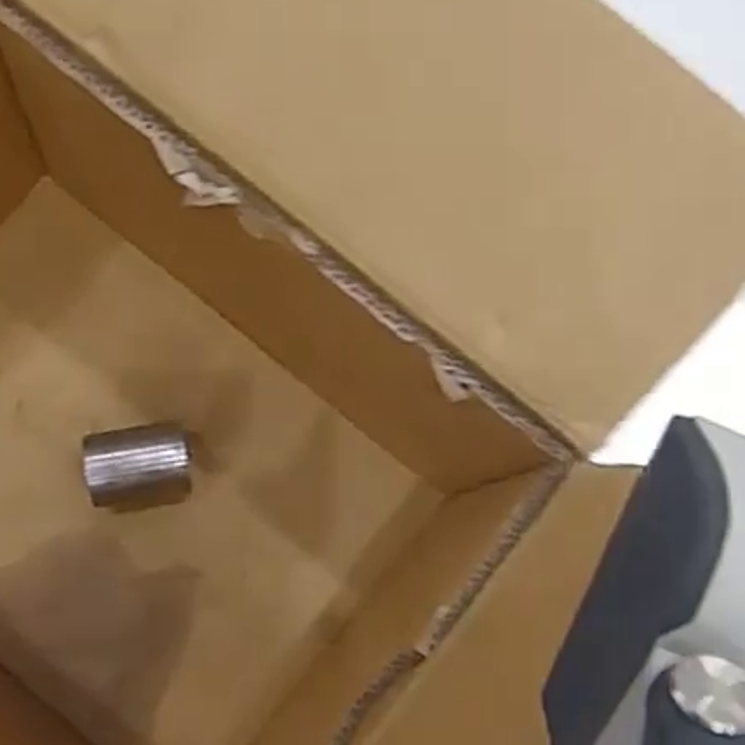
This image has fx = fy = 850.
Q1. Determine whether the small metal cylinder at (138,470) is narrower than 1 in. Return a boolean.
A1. False

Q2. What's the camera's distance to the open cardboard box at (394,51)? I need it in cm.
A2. Roughly 29.4 cm.

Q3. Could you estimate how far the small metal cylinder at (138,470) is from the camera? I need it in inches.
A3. Depth: 16.5 in.

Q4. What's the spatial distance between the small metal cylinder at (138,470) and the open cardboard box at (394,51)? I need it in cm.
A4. It comes to 23.1 cm.

